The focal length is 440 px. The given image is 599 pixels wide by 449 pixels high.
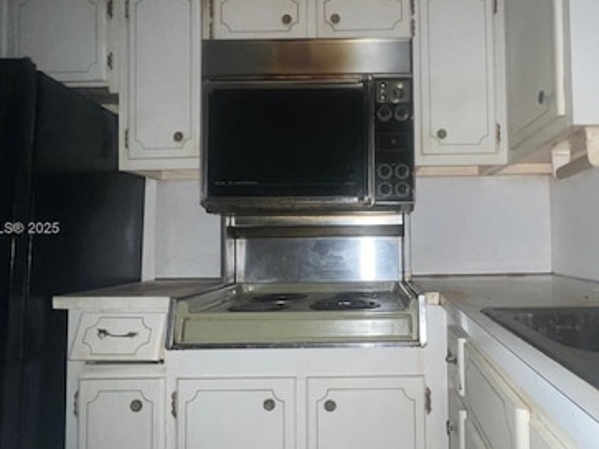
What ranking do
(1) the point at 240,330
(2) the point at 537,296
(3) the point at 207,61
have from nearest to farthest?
(2) the point at 537,296
(1) the point at 240,330
(3) the point at 207,61

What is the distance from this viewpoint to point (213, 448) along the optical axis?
146 centimetres

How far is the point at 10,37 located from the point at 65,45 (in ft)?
0.70

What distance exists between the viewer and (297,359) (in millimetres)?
1422

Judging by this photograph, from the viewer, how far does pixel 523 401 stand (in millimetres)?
659

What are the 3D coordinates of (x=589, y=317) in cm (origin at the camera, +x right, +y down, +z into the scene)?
(67, 21, 91)

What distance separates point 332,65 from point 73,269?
1155 millimetres

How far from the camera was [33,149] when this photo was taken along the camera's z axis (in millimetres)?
1413

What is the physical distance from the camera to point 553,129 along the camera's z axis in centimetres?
115

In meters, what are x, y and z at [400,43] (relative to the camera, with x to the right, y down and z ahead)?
(0.40, -0.70, 1.68)

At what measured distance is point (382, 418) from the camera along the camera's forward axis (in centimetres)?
138

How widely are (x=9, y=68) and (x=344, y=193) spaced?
1.05 metres

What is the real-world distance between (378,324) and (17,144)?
1157 mm

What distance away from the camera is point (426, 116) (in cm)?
166

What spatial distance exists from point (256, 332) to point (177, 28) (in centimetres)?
122

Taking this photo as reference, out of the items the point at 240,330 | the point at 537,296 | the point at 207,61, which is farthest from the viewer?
the point at 207,61

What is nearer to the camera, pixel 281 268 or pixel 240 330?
pixel 240 330

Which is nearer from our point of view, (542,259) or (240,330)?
(240,330)

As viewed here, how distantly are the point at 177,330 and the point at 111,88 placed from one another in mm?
1013

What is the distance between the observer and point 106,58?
1896 millimetres

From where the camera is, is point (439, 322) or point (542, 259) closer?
point (439, 322)

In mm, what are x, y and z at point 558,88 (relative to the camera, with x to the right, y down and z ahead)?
(710, -371, 1098)

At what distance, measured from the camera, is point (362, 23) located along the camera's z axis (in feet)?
5.65
